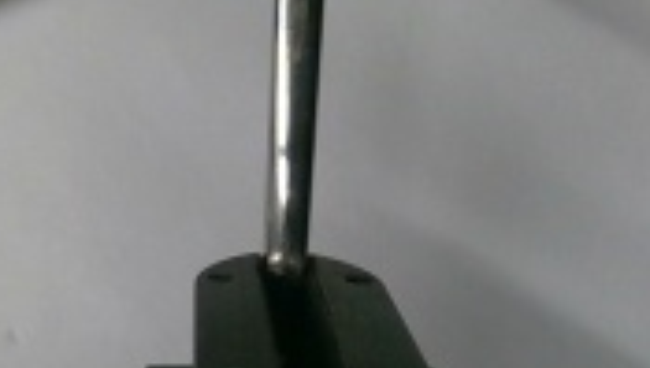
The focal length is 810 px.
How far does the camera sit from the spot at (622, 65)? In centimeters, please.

16.0 cm

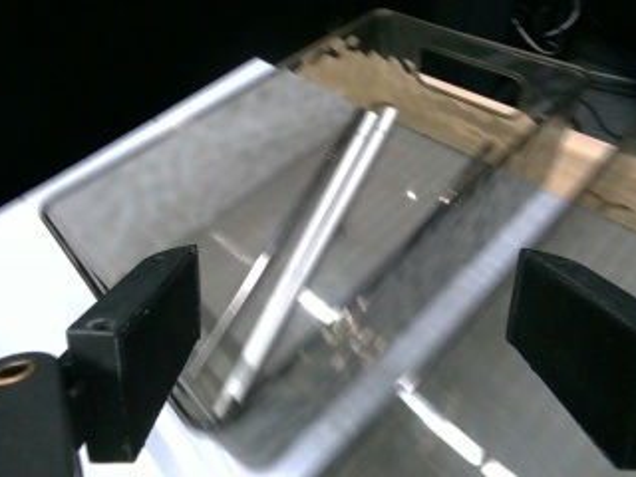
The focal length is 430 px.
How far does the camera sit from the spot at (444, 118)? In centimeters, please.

32.5 cm

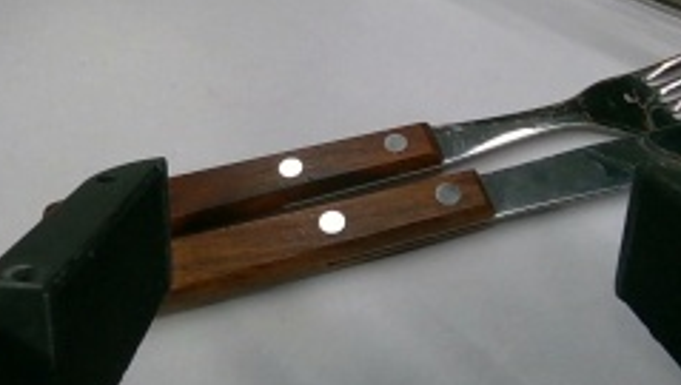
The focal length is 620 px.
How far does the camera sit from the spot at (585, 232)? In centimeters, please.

14.6 cm

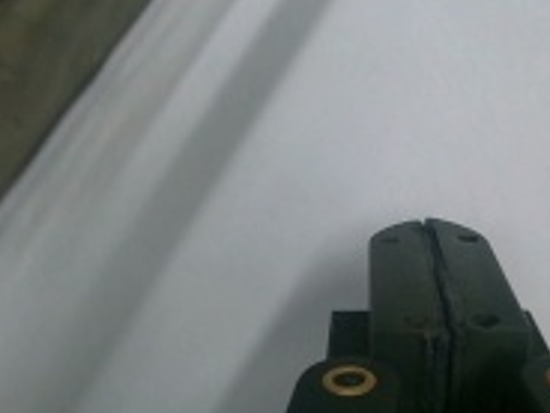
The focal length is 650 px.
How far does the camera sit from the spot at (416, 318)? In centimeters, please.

7.4 cm

